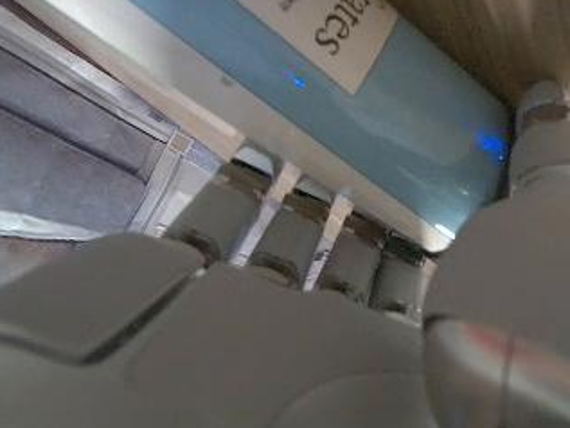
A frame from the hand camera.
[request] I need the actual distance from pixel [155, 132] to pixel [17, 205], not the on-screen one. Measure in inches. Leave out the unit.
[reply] 6.6
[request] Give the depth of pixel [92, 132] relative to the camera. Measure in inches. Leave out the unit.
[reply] 22.9
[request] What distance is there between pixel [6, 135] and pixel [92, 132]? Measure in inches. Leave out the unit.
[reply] 3.1
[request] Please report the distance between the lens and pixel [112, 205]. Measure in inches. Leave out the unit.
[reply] 24.0
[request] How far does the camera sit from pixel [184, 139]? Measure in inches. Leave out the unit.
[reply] 25.4
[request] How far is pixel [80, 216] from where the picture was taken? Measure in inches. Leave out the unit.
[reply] 23.3
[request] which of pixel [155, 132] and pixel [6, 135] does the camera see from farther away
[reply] pixel [155, 132]
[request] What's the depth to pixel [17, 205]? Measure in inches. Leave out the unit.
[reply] 21.8
